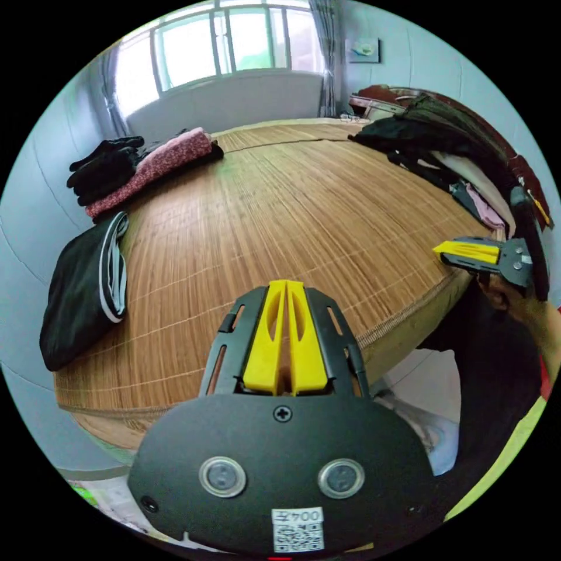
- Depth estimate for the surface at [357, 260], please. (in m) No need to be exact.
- Close to 0.23 meters.
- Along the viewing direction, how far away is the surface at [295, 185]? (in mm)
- Approximately 358 millimeters.
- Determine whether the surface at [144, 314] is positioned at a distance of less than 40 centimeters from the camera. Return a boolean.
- true
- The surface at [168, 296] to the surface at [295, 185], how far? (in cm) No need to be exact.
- Estimated: 36 centimeters.
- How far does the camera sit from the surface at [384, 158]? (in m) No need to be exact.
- The depth is 0.51 meters.
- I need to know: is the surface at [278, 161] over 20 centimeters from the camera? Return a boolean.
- true
